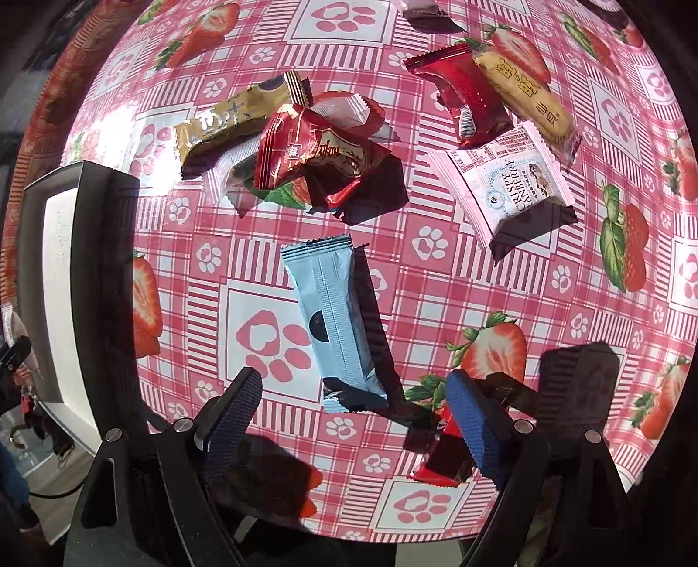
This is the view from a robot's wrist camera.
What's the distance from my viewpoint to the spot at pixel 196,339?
approximately 164mm

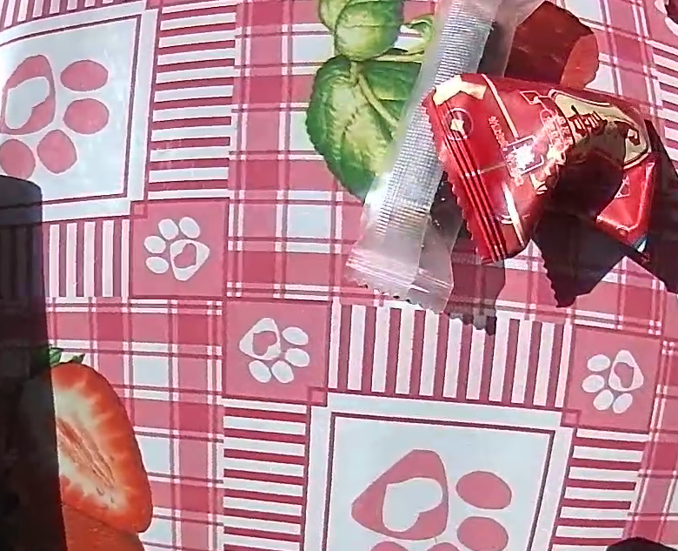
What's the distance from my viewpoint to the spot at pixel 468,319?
approximately 137mm

